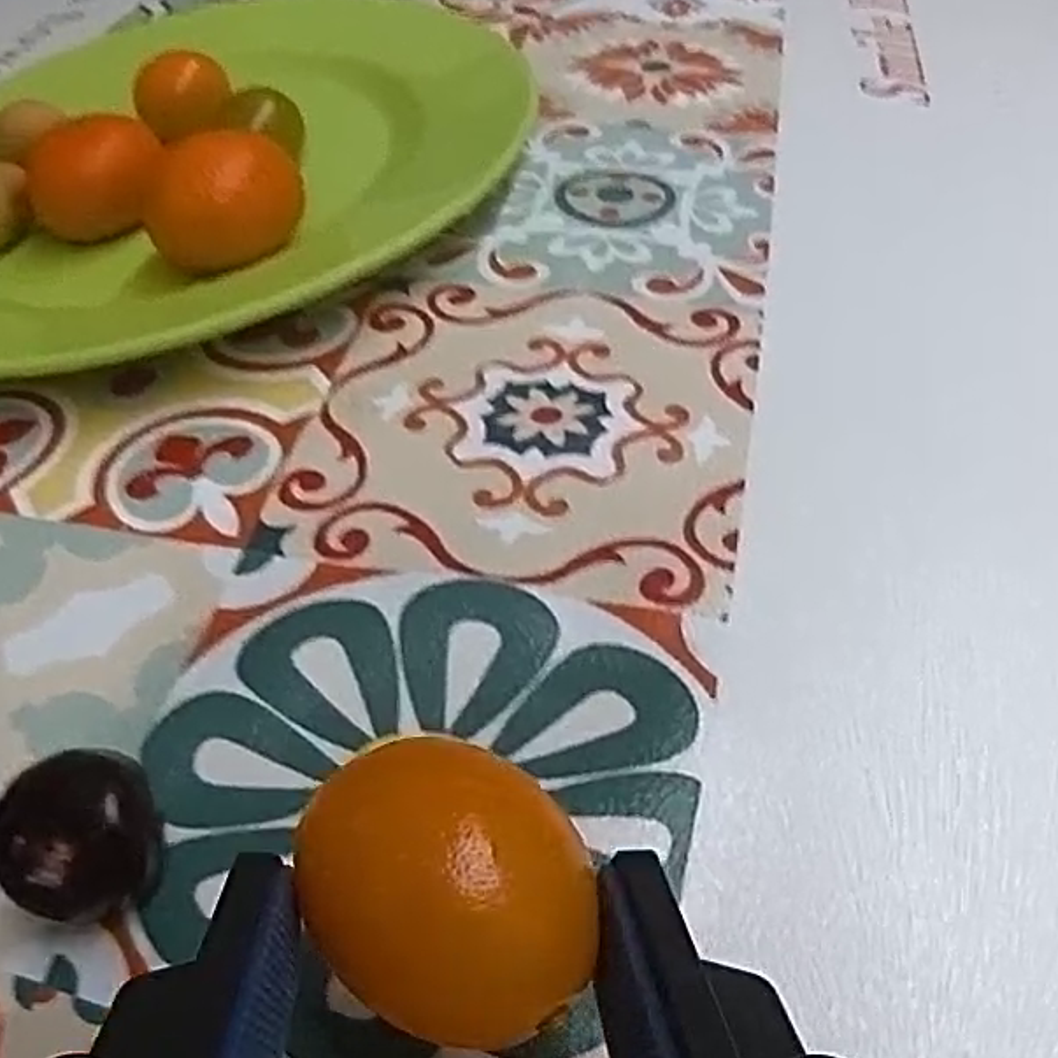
Prompt: To slide the dark fruit at (72, 834) toward the centre of the photo, which side of it should you push on, left or right?
Response: left

Prompt: Suppose the orange at (443, 881) slid a tiny bit right within the picture. Would its on-screen distance from the dark fruit at (72, 834) grow?
Response: yes

